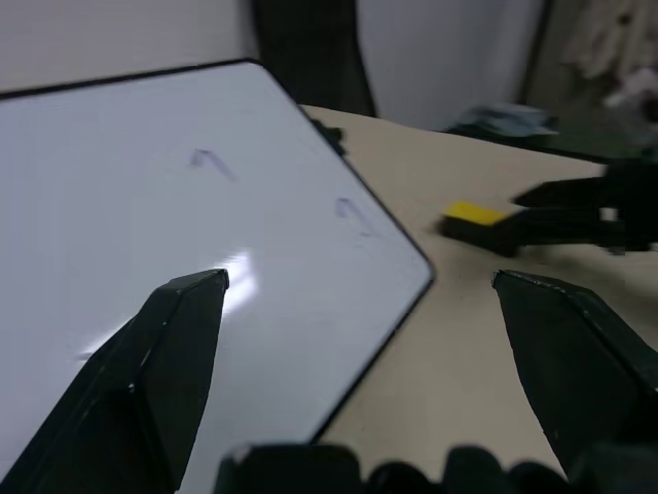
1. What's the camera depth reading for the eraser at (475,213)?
The camera is 32.9 cm from the eraser at (475,213).
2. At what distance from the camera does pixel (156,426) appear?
Its depth is about 6.4 cm.
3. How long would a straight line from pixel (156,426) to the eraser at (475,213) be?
About 30.8 cm, straight-line.
